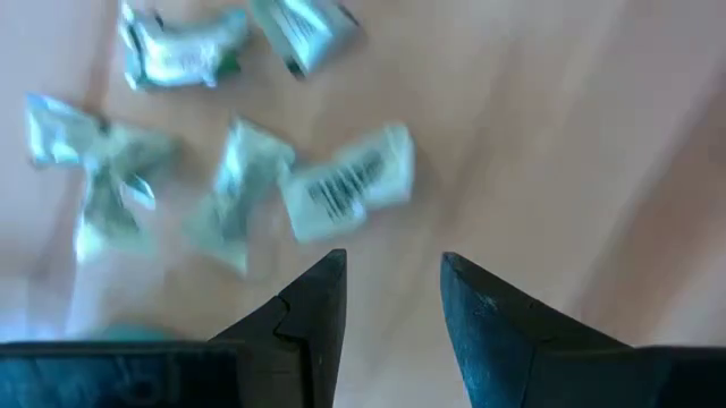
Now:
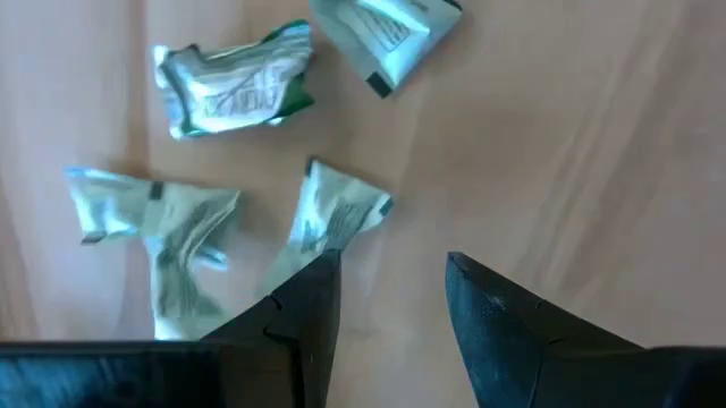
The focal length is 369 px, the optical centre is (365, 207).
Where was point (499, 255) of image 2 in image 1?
[376, 217]
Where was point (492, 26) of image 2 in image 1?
[378, 39]
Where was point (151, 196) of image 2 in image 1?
[99, 131]
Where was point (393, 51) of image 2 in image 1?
[306, 45]
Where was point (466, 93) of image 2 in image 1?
[358, 85]
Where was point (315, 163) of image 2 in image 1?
[239, 123]
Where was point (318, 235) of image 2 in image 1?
[238, 183]
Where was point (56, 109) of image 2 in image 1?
[27, 46]
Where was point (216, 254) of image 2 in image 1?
[146, 187]
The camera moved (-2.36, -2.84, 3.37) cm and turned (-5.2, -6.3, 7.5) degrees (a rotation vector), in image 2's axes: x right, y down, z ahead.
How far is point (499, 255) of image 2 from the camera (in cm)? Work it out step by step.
Same point in image 1: (376, 217)
Lens distortion: small
With the camera's turn undone = (376, 217) rotated by (5.2, 6.3, -7.5) degrees = (416, 179)
Parallax in x = 416 - 499 = -83 px
Pixels from centre = 416 - 365 = 51 px
Depth = (focal length * move right - pixels from centre * move ahead) / parallax = (369 * (-2.36) - 51 * 3.37) / (-83) = (-870.84 - 171.87) / (-83) = -1042.71 / (-83) = 12.6 cm
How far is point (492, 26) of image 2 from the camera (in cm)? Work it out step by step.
Same point in image 1: (378, 39)
Lens distortion: small
With the camera's turn undone = (378, 39) rotated by (5.2, 6.3, -7.5) degrees = (395, -8)
Parallax in x = 395 - 492 = -97 px
Pixels from centre = 395 - 365 = 30 px
Depth = (focal length * move right - pixels from centre * move ahead) / parallax = (369 * (-2.36) - 30 * 3.37) / (-97) = (-870.84 - 101.1) / (-97) = -971.94 / (-97) = 10.0 cm
